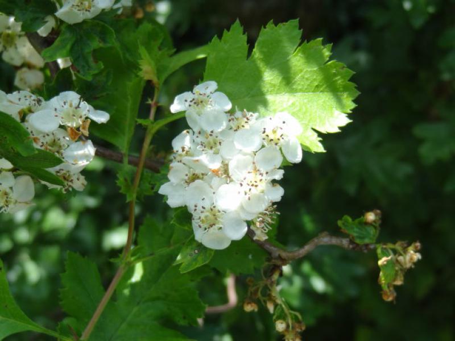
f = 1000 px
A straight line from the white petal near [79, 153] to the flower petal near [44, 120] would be 1.2 cm long.
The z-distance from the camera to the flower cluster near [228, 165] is 24.8 cm.
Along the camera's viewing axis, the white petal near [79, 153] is 25.4 cm out.
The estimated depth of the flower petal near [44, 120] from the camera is 25.1 cm.
